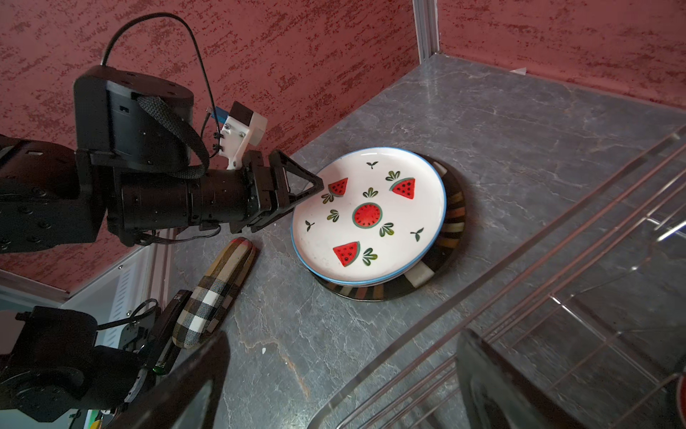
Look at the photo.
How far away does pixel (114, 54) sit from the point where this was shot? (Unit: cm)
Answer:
37.9 centimetres
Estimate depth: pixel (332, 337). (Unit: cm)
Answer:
27.8 centimetres
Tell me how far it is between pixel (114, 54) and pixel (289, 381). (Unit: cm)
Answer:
51.8 centimetres
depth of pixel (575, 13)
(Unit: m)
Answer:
0.334 metres
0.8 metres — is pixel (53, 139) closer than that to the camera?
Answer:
Yes
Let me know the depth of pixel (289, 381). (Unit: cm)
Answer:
26.7 centimetres
